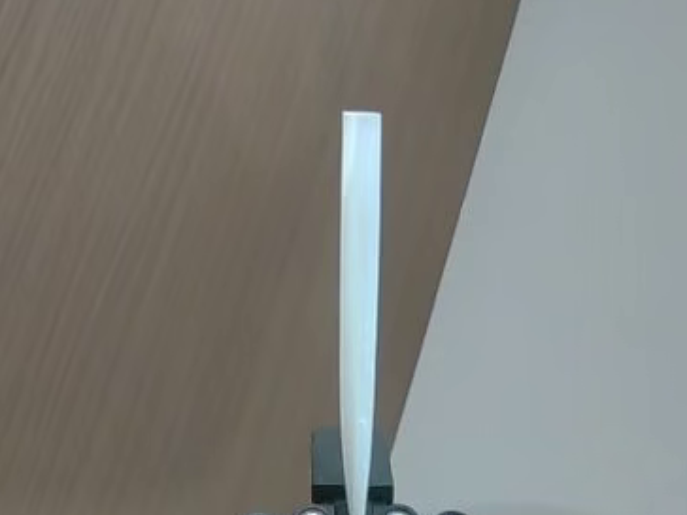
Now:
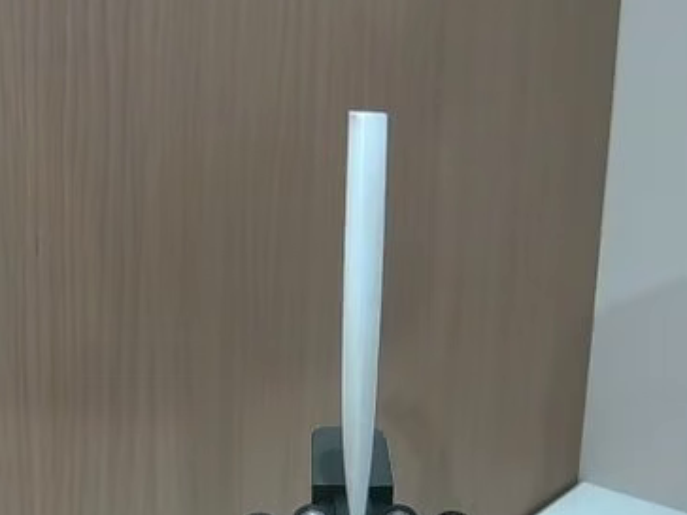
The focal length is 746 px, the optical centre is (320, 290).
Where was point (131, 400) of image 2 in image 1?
out of view
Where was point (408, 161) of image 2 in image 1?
[260, 275]
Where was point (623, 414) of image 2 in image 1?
out of view
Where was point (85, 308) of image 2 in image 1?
out of view
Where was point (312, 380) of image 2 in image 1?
[98, 474]
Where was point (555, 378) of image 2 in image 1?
out of view
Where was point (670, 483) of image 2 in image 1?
out of view
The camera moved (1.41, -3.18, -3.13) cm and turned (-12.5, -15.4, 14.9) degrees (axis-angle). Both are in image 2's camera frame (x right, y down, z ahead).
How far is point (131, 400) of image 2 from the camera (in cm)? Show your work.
In image 1: out of view, so can't triangulate
Depth ≈ 34.0 cm
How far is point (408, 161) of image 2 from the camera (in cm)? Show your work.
In image 1: (260, 275)
Lens distortion: small
Without the rotation = (260, 275) rotated by (12.5, 15.4, -14.9) degrees = (438, 98)
Parallax in y = 98 - 161 = -63 px
Pixels from centre = 98 - 290 = -192 px
Depth = (focal length · move down - pixels from centre · move ahead) / parallax = (746 · (-3.18) - (-192) · (-3.13)) / (-63) = (-2372.28 - 600.96) / (-63) = -2973.24 / (-63) = 47.2 cm
